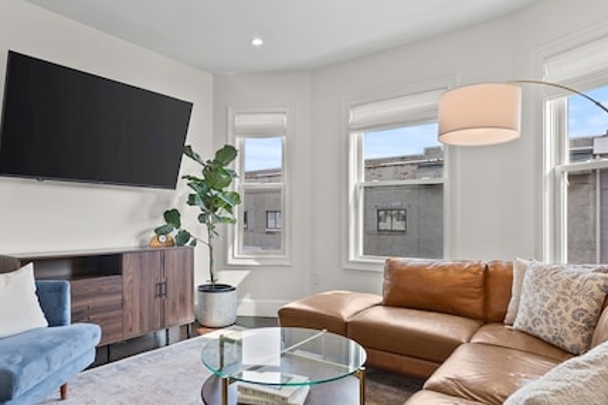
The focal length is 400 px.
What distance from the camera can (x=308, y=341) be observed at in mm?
2239

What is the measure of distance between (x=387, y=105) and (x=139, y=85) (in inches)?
96.6

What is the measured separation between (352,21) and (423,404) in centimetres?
302

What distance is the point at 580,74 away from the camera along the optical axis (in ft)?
9.93

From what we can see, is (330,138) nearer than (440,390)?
No

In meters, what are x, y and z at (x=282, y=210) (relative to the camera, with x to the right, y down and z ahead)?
(-0.25, 0.10, 4.60)

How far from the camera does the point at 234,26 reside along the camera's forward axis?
3.53 meters

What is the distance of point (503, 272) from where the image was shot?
2.77m

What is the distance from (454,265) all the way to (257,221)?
2372mm

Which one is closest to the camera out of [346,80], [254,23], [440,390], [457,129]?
[440,390]

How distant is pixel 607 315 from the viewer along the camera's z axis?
189cm

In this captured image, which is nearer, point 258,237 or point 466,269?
point 466,269

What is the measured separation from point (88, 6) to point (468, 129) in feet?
9.76

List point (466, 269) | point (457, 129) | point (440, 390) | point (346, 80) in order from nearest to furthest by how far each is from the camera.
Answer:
point (440, 390)
point (457, 129)
point (466, 269)
point (346, 80)

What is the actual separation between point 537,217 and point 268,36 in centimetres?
273

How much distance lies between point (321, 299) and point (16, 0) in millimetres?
3271

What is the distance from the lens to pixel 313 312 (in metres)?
2.83

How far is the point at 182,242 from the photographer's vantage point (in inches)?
155

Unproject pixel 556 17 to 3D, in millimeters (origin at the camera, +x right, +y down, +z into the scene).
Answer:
(1852, -1357, 3172)

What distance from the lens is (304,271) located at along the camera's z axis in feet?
14.8

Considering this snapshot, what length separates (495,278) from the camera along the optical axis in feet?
9.12

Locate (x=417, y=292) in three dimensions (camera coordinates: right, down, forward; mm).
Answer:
(811, 655, 2939)
